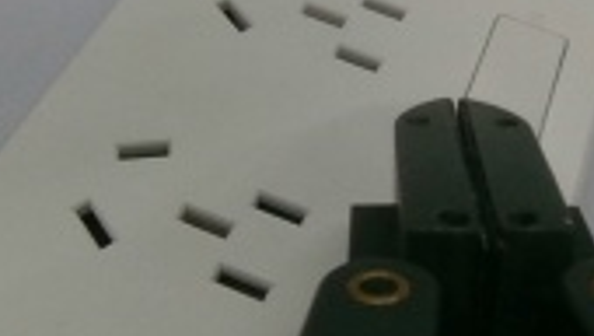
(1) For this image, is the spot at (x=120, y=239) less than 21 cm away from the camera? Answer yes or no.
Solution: yes
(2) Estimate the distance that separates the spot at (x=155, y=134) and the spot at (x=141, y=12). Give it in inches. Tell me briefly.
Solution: The 3D distance between the spot at (x=155, y=134) and the spot at (x=141, y=12) comes to 1 in.
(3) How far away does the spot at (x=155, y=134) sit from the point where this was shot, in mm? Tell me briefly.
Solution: The spot at (x=155, y=134) sits 124 mm from the camera.
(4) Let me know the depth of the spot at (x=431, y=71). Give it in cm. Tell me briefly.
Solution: The spot at (x=431, y=71) is at a depth of 13 cm.
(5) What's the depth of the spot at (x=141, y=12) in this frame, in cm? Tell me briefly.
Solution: From where the picture was taken, the spot at (x=141, y=12) is about 14 cm away.
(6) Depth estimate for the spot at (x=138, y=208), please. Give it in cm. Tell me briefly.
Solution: Seen from the camera, the spot at (x=138, y=208) lies at a depth of 12 cm.
